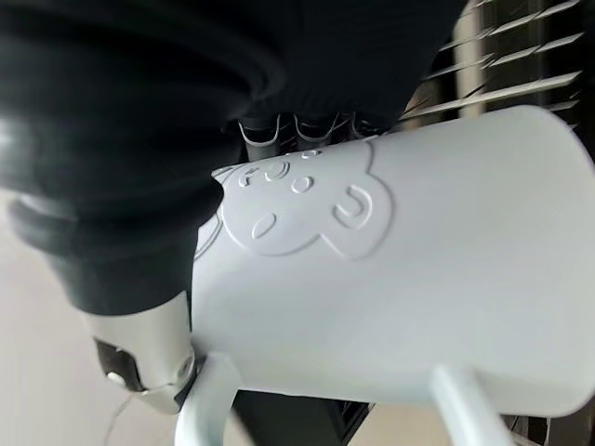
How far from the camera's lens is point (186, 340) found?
89mm

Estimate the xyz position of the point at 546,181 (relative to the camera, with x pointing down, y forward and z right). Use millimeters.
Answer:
(-15, 79, 71)

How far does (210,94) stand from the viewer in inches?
2.38

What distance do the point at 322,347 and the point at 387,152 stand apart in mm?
68

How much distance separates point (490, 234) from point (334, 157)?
2.13 inches

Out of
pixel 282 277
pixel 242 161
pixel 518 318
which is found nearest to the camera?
pixel 518 318

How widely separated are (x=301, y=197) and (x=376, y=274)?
3.6cm

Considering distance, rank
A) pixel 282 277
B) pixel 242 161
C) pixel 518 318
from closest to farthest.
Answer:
pixel 518 318
pixel 282 277
pixel 242 161

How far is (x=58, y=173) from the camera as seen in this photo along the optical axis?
0.055 m

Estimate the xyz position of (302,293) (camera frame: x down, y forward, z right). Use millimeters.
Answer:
(18, 94, 6)

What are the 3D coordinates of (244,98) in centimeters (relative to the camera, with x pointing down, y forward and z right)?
(-3.3, 6.9, -0.9)

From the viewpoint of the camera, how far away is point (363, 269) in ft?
0.283

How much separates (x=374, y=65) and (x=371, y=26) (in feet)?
0.054

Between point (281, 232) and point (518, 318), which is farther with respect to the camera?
point (281, 232)

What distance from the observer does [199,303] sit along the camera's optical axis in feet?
0.343

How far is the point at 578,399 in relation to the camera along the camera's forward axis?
74mm

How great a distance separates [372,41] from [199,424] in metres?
0.118

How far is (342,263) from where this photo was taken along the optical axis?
0.295 ft

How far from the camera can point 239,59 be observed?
6.2cm

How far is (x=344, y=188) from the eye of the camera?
0.098 metres

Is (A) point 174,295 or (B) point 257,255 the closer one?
(A) point 174,295

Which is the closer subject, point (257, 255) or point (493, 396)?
point (493, 396)
